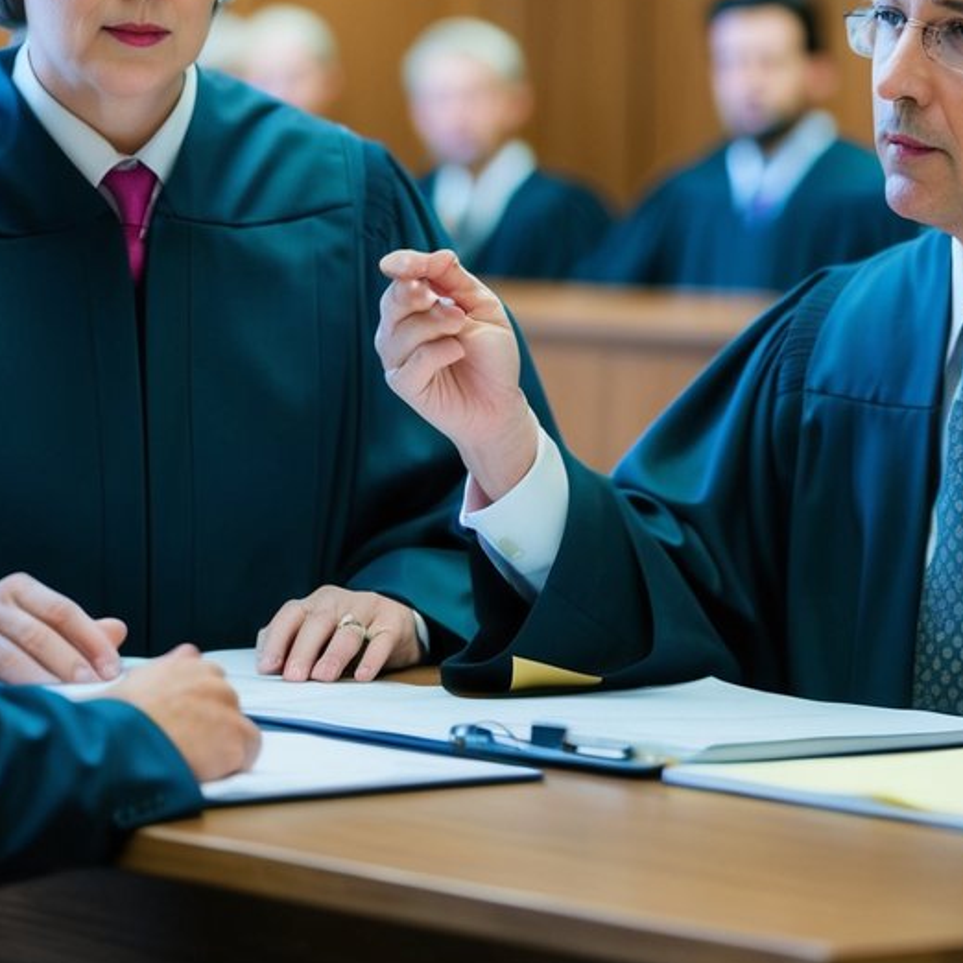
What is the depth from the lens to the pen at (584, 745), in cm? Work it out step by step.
Edges: (529, 731), (641, 756)
True size across the line of sight ≈ 10.2 cm
Size in the image = √((641 − 529)² + (756 − 731)²) = 115 px
Focal length ≈ 2780 px
Distance = focal length × true size ÷ size in the image = 2780 × 10.2 ÷ 115 = 246.6 cm
